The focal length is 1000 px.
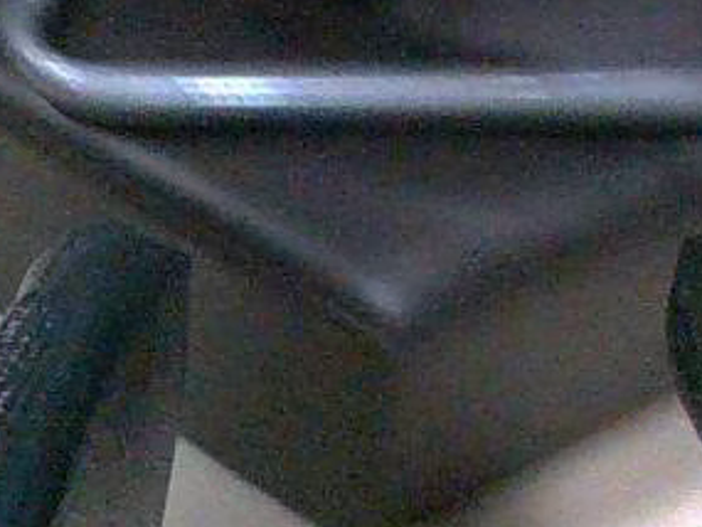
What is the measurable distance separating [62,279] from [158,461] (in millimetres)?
21

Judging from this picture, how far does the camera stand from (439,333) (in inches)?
18.40

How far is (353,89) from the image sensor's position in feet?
1.59

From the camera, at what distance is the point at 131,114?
492 mm

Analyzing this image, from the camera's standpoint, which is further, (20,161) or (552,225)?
(20,161)

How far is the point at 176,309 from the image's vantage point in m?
0.09

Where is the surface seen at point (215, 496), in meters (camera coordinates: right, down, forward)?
(-0.098, 0.167, 0.738)

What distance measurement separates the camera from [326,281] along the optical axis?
0.47 m

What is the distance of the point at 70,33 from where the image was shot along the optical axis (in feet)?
1.75

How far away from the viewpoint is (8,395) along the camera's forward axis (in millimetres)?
67

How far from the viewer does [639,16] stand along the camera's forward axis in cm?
54.9

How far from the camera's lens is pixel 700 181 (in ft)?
1.63

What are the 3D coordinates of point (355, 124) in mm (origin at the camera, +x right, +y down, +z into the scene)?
(2, -70, 502)

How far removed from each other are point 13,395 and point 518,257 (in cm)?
41.7

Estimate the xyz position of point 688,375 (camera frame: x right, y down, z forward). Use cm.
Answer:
(3.4, 1.1, 10.3)

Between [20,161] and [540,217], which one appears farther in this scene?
[20,161]

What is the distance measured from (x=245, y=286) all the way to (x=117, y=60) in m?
0.14

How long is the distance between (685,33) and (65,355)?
530mm

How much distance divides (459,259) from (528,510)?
0.32 meters

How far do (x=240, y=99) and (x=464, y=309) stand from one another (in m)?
0.15
